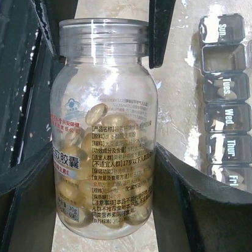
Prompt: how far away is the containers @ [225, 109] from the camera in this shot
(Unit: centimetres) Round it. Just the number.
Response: 22

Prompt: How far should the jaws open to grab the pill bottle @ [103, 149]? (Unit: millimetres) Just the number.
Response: 46

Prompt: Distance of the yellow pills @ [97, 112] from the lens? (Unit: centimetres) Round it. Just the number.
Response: 9

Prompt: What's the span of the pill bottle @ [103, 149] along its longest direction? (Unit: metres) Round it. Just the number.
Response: 0.09

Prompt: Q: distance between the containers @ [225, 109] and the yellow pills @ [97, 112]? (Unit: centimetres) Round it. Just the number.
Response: 17

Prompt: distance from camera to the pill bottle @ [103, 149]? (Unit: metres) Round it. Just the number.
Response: 0.10

